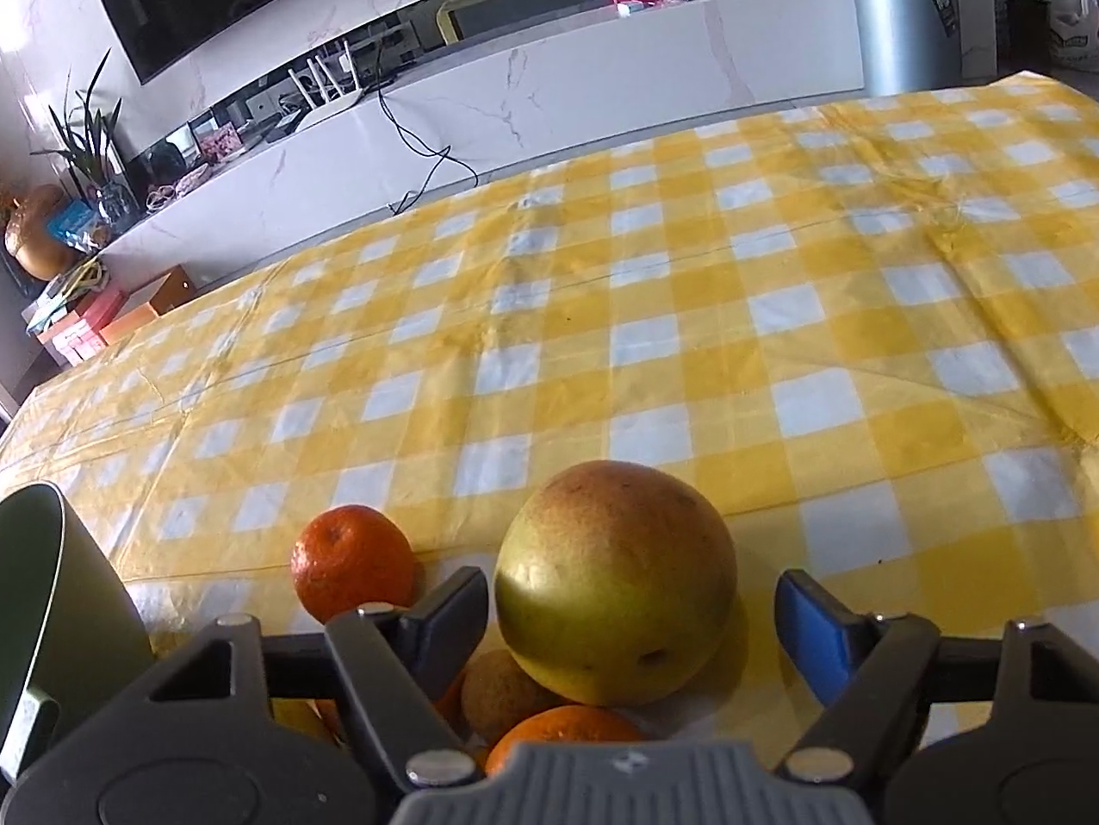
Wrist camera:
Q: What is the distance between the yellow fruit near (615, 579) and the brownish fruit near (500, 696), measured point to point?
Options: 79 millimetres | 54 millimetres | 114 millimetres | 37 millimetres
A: 54 millimetres
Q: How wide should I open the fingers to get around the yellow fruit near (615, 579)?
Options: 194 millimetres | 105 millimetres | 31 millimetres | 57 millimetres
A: 57 millimetres
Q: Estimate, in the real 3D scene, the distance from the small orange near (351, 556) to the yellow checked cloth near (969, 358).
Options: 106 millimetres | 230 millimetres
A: 230 millimetres
